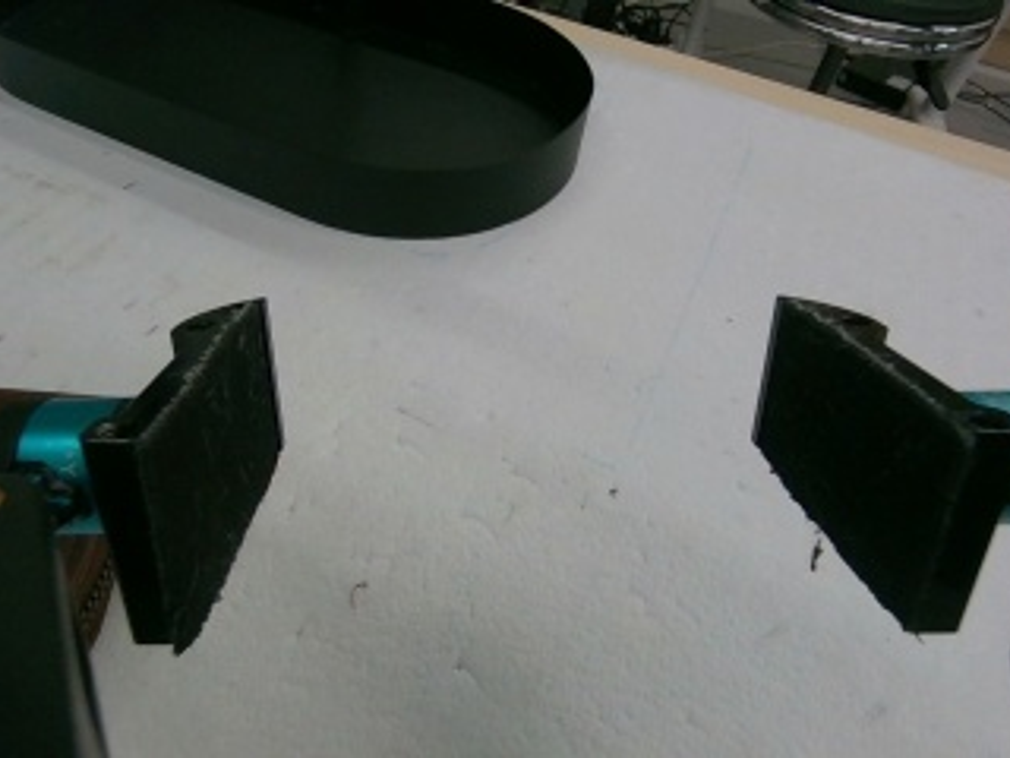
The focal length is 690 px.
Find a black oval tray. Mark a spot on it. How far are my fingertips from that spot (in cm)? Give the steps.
Where the fingertips would meet: at (517, 418), depth ≈ 11.2 cm
Black oval tray: at (377, 112), depth ≈ 31.0 cm
Forward = object depth - fingertip depth = 31.0 - 11.2 = 19.8 cm
Right of the fingertips ≈ -4.8 cm
Down from the fingertips ≈ -12.7 cm
Straight-line distance = √(forward² + right² + down²) = √(19.8² + (-4.8)² + (-12.7)²) = 24.0 cm
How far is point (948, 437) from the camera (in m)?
0.073
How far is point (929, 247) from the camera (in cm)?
27.8
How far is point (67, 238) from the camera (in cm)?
24.0
